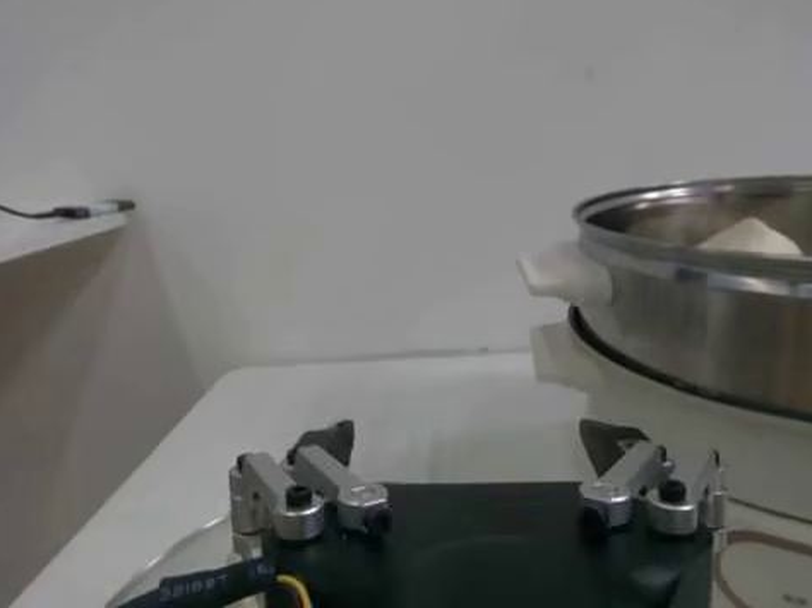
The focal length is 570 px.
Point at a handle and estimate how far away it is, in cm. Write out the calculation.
Pixel: (564, 276)
Endpoints: (521, 273), (607, 273)
Apparent span = 607 - 521 = 86 px
True span: about 5.0 cm
Distance = focal length * true span / apparent span = 570 * 5.0 / 86 = 33.1 cm
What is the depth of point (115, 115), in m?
0.65
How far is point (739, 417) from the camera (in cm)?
25.9
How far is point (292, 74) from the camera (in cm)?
62.8
